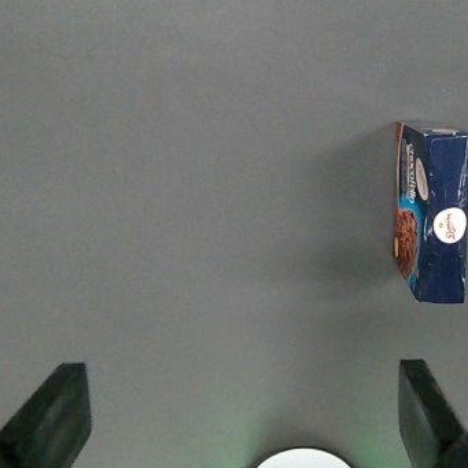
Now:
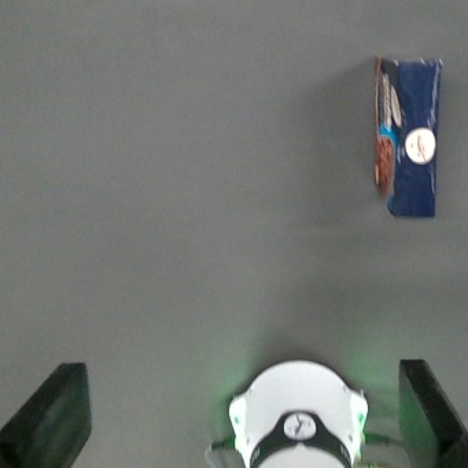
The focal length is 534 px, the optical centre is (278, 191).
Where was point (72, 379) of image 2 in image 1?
on the gripper
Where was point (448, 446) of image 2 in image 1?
on the gripper
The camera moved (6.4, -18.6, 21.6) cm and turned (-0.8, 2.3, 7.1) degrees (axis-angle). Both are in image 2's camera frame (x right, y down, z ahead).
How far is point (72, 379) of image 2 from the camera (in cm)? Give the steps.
Match in image 1: it moves with the camera, so can't triangulate
Estimated depth ≈ 13.8 cm
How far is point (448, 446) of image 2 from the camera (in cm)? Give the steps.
Match in image 1: it moves with the camera, so can't triangulate
Estimated depth ≈ 11.0 cm
